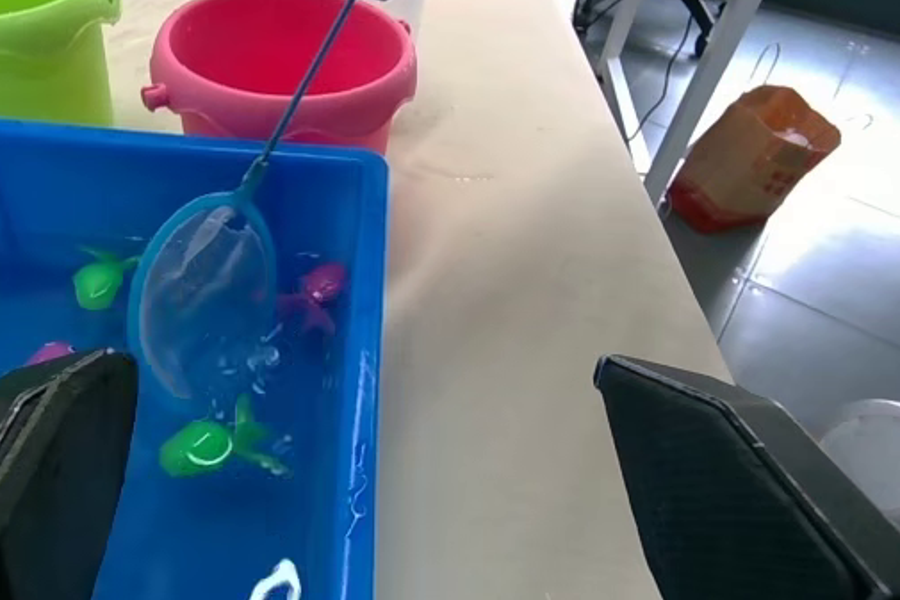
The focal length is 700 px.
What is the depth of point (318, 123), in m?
0.26
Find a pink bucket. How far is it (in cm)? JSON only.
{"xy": [218, 34], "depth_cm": 31.5}
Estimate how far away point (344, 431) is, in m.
0.17
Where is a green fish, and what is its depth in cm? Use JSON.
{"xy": [98, 278], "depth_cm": 26.7}
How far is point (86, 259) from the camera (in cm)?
28.0
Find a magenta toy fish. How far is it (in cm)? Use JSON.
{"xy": [321, 283], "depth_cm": 26.2}
